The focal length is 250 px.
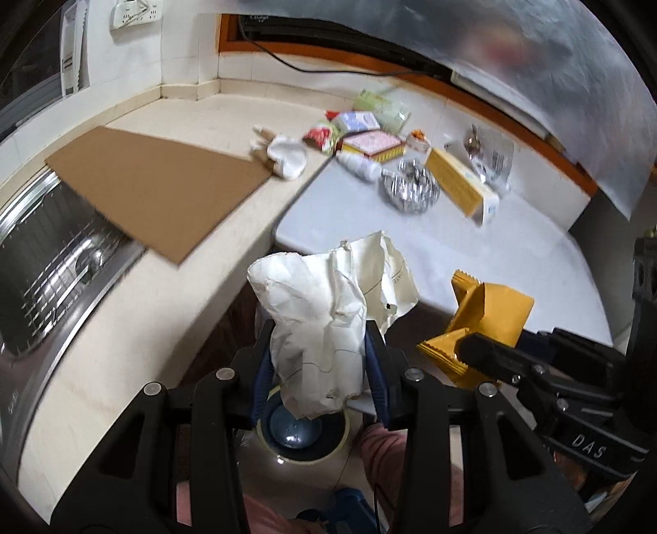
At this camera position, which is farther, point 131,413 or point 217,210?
point 217,210

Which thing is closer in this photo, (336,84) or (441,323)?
(441,323)

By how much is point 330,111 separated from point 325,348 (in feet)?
1.665

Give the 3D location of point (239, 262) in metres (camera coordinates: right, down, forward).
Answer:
(-0.069, 0.003, 0.200)

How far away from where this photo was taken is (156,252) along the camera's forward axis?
0.597 ft

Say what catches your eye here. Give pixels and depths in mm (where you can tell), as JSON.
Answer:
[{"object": "crumpled white paper", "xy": [324, 325], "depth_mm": 102}, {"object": "yellow carton", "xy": [459, 184], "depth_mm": 312}, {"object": "foil ball", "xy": [410, 190], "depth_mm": 270}, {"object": "white cup", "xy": [288, 156], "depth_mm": 266}, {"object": "sink", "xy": [44, 251]}, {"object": "white table", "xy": [473, 251], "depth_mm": 267}]

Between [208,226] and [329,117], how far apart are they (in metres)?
0.353

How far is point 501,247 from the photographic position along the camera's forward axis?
0.288 m

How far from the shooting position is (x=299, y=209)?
252 mm

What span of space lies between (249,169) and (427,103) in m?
0.378

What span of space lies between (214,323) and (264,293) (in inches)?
4.66

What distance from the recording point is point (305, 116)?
0.440 metres

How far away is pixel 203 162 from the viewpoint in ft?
0.897

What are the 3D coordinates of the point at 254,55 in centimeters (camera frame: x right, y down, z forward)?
(-16.0, -47.0, 43.2)

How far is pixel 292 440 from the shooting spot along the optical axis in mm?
667

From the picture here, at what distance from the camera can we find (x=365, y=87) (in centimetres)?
42.6

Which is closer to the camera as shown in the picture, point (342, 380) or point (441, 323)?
point (342, 380)

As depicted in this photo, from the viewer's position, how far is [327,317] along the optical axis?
10.4cm
